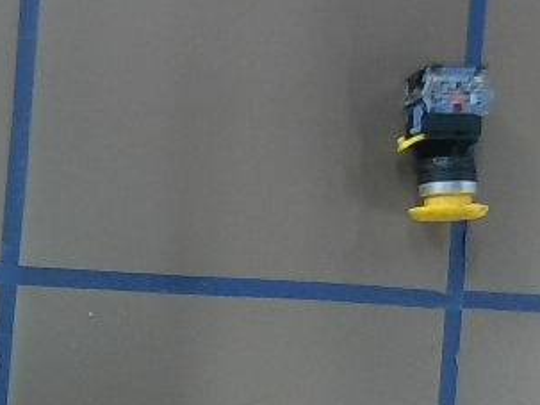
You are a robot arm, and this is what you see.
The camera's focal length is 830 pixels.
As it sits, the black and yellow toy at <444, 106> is 3 centimeters tall.
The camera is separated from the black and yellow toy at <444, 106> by 41 centimeters.
